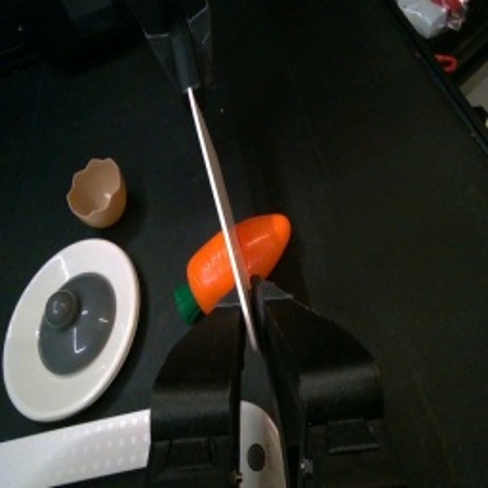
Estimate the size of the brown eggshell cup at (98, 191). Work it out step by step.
Real size ≈ 4.8 cm
Opposite edges: (78, 171), (121, 214)
Apparent size = √((121 − 78)² + (214 − 171)²) = 61 px
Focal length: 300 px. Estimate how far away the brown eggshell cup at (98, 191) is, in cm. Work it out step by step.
Depth = focal length × real size / apparent size = 300 × 4.8 / 61 = 23.6 cm
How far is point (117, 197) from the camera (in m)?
0.242
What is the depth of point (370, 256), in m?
0.205
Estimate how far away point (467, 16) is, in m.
0.483
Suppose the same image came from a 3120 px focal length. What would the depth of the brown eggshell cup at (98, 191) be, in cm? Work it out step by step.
Depth = focal length × real size / apparent size = 3120 × 4.8 / 61 = 245.5 cm
